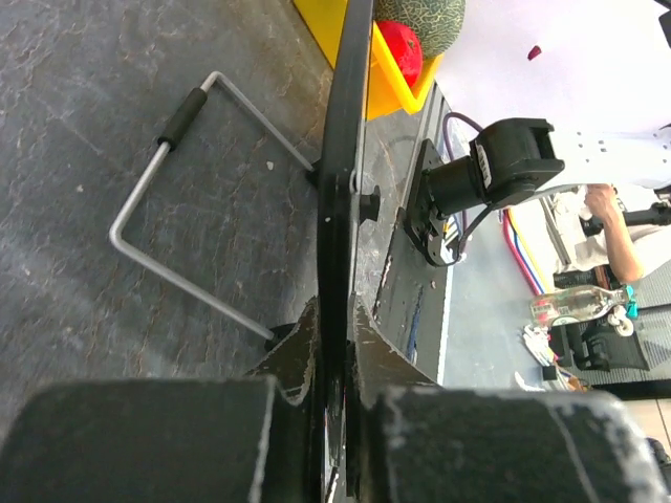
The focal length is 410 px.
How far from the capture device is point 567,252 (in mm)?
1489

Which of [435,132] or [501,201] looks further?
[435,132]

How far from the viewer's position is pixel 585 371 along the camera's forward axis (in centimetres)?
402.9

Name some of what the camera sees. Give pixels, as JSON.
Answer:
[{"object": "wire stand", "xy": [141, 190]}]

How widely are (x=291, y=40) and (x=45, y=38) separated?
0.225 m

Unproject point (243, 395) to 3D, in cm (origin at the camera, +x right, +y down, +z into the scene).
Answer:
(-0.8, 1.2, 3.3)

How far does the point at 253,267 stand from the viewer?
259mm

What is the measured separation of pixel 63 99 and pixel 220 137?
9.2 cm

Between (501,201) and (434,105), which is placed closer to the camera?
(501,201)

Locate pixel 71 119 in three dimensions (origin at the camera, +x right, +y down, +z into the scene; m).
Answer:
(-0.127, -0.062, 0.191)

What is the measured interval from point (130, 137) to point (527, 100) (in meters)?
0.697

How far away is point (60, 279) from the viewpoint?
16.9 centimetres

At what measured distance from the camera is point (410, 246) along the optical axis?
455 millimetres

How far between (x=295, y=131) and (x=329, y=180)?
0.879 ft

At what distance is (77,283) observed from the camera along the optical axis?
0.174 meters

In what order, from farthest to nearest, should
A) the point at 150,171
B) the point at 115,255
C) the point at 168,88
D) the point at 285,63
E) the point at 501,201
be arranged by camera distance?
the point at 501,201 > the point at 285,63 > the point at 168,88 > the point at 150,171 > the point at 115,255

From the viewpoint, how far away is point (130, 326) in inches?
7.38

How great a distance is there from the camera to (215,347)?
22.1cm
